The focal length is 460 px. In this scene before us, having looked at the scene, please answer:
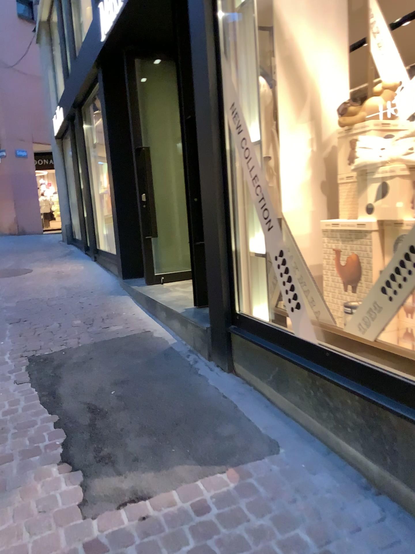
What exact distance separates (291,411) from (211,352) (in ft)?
2.95

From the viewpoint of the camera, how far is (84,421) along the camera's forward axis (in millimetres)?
2502

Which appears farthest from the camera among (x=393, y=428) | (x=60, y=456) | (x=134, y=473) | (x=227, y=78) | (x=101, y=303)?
(x=101, y=303)

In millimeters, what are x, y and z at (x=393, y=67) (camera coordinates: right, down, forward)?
(1172, -1277, 2863)

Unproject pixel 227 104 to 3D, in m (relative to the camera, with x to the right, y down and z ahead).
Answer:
(0.12, -1.01, 2.76)

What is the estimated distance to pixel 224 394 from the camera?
9.01ft

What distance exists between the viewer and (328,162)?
315 cm

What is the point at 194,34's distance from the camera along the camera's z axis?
122 inches

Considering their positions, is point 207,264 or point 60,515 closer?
point 60,515

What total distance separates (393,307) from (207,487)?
1.12 metres

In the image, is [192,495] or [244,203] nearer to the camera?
[192,495]

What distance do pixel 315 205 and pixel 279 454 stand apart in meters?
1.79

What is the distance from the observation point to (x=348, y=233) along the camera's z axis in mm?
2836

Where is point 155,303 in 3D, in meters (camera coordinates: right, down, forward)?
(-0.49, 0.31, 4.38)

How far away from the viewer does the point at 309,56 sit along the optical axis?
310 cm

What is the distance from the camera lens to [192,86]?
3.18 meters

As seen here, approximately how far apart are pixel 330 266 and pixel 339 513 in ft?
5.38

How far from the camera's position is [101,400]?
2.75m

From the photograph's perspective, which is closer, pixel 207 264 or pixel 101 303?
pixel 207 264

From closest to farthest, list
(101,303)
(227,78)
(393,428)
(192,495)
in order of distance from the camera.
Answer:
(393,428) < (192,495) < (227,78) < (101,303)

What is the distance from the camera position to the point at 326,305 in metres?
2.97

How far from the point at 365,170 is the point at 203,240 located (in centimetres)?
111

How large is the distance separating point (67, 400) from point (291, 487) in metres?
1.50
